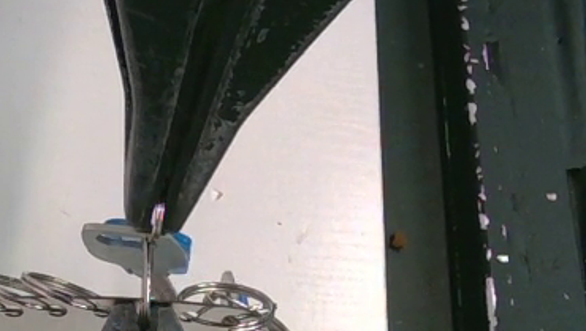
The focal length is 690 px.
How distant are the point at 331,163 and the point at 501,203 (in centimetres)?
7.3

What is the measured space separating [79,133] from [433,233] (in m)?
0.160

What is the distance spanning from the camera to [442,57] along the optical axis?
355 mm

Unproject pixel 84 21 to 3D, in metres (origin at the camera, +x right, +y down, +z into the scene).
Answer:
(-0.095, -0.066, 0.309)

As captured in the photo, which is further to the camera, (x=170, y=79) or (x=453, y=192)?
(x=453, y=192)

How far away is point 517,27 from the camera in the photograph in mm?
357

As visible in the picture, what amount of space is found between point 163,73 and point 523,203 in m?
0.233

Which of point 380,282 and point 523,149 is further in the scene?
point 523,149

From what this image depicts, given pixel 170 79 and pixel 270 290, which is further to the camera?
pixel 270 290

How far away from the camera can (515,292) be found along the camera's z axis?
0.956 ft

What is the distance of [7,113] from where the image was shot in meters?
0.279

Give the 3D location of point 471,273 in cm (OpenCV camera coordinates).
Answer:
(7.2, 4.5, 29.9)

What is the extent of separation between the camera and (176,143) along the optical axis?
12.8cm

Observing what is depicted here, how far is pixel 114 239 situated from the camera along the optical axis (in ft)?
0.523

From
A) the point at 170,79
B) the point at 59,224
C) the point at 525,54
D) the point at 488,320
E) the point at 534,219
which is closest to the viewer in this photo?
the point at 170,79

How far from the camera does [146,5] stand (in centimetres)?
10.2

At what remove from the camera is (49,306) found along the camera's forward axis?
5.87 inches

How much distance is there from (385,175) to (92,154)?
13.1 cm

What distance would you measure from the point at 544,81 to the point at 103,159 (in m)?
0.204

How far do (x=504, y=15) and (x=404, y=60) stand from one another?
50 millimetres

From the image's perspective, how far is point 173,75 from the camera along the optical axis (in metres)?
0.114

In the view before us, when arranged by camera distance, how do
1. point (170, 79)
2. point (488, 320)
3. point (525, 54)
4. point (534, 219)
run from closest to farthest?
point (170, 79), point (488, 320), point (534, 219), point (525, 54)

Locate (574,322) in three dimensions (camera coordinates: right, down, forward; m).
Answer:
(0.109, 0.063, 0.291)
